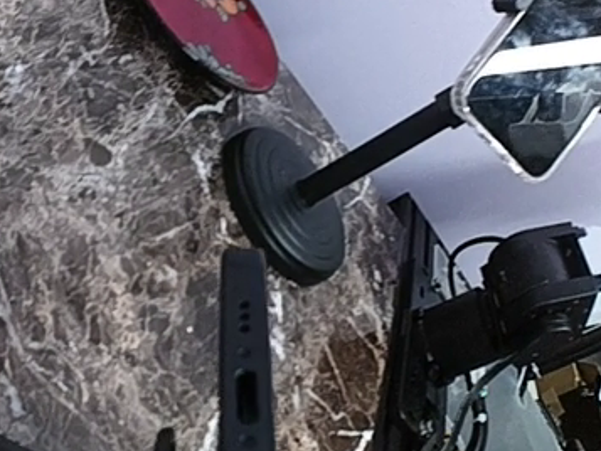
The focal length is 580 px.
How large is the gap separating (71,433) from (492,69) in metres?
0.24

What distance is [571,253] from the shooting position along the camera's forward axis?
397 millimetres

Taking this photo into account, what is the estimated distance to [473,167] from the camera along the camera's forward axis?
61.4 cm

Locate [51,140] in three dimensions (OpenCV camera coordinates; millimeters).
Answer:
(-111, -38, 240)

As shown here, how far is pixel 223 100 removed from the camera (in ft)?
1.28

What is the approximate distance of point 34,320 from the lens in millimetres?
195

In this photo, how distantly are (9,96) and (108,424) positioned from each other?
14.8 centimetres

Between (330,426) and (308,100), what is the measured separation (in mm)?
308

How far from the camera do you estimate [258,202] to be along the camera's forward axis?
13.29 inches

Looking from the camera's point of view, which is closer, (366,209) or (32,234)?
(32,234)

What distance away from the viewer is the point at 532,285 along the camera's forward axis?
0.39 metres

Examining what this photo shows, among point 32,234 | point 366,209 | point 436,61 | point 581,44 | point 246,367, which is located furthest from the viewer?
point 436,61

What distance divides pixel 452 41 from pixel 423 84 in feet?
0.18

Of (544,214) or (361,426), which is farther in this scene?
(544,214)

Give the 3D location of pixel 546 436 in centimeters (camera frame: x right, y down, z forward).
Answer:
(34.2, 28.9, 71.4)

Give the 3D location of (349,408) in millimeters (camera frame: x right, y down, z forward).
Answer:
(32, 113, 348)

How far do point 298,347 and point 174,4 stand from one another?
0.812ft

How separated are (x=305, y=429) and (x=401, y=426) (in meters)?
0.11

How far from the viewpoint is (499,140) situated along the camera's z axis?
0.909 ft

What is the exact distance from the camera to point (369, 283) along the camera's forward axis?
17.81 inches

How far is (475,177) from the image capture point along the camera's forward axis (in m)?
0.62

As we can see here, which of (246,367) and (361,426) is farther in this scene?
(361,426)

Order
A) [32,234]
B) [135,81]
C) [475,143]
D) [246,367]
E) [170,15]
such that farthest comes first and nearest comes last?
1. [475,143]
2. [170,15]
3. [135,81]
4. [32,234]
5. [246,367]
